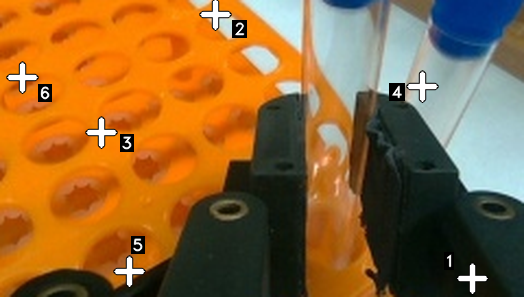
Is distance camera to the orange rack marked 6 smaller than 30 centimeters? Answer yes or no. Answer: Yes.
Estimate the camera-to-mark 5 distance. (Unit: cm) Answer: Around 11.7 centimeters.
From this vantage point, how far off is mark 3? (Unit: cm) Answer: 14.1 centimeters, roughly.
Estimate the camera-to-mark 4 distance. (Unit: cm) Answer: Mark 4 sits about 8.4 centimeters away.
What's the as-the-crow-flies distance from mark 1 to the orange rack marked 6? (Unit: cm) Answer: Estimated: 14.5 centimeters.
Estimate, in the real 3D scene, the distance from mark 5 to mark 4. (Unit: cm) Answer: Just about 8.0 centimeters.
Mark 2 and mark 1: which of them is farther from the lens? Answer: Mark 2 is farther.
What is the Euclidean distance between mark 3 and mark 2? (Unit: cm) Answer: Looks like 6.9 centimeters.
